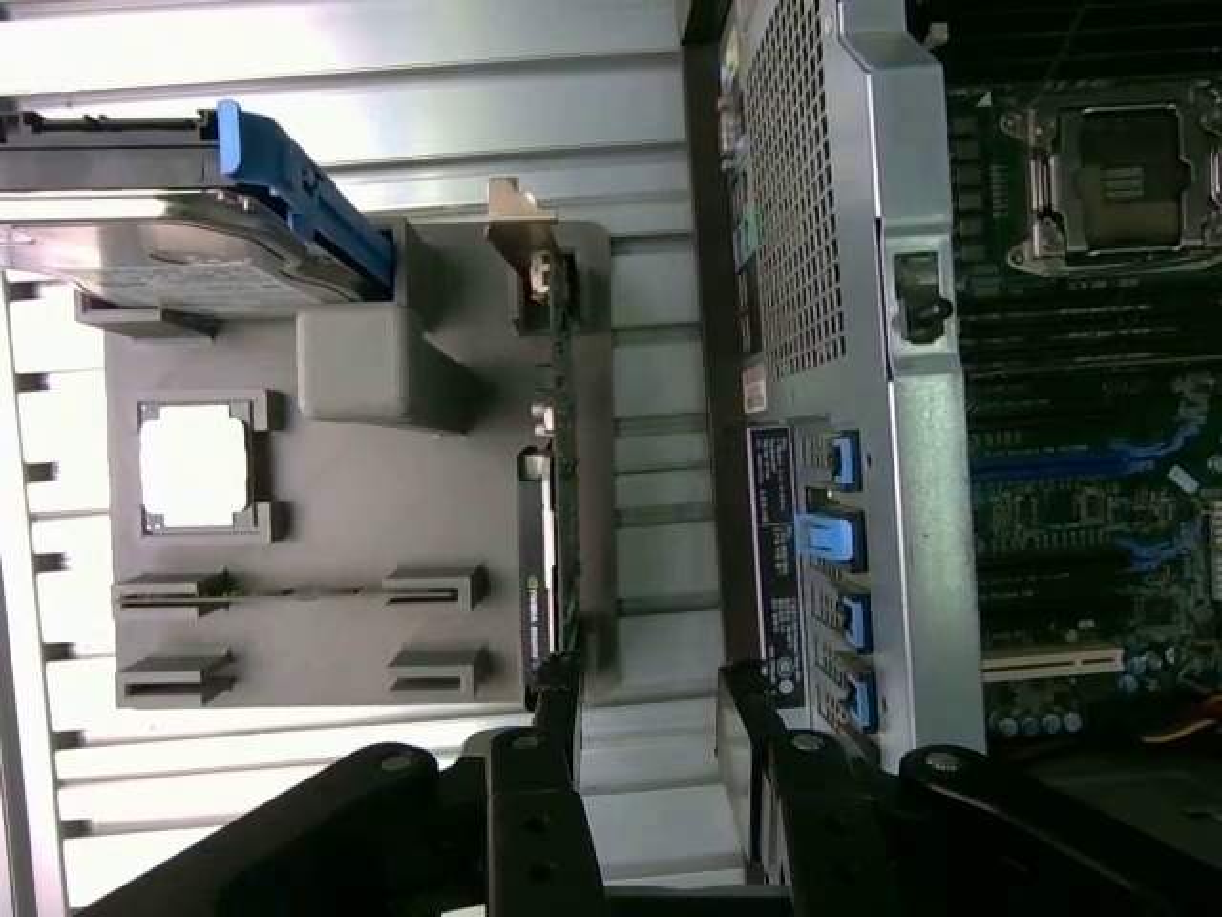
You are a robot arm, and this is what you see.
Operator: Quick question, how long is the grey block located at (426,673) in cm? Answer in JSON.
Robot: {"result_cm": 3.8}
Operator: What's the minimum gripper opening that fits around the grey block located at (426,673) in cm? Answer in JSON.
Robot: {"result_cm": 2.2}
